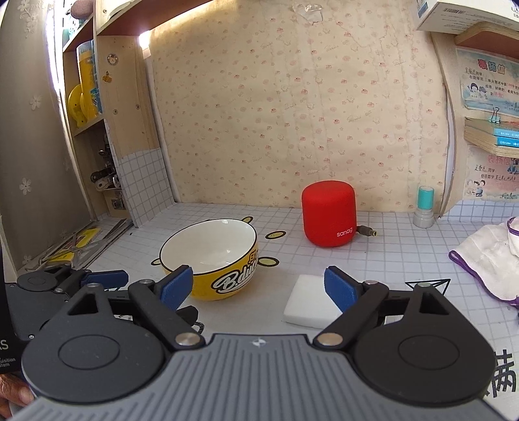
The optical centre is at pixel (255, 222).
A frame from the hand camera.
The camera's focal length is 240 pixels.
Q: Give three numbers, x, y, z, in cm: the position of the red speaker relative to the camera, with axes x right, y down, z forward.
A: (9.0, 0.4, 30.9)
